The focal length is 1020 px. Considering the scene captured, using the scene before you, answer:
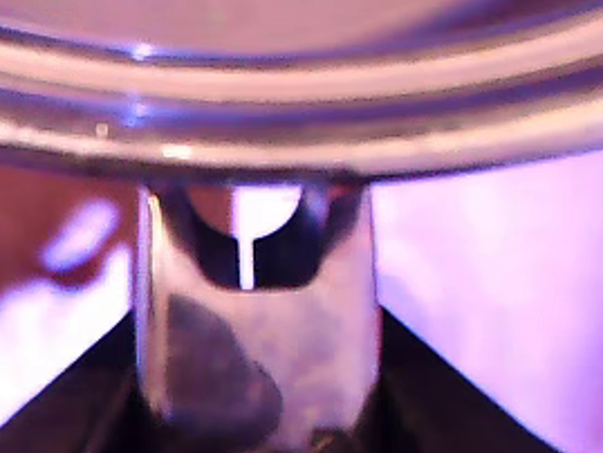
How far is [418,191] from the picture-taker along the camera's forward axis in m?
0.299

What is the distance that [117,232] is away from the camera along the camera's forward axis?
0.283 meters

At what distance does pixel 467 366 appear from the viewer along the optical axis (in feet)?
1.018

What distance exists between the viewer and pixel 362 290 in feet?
0.321

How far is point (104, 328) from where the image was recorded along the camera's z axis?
0.942 ft

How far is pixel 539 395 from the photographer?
0.315 metres

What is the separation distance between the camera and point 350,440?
96mm
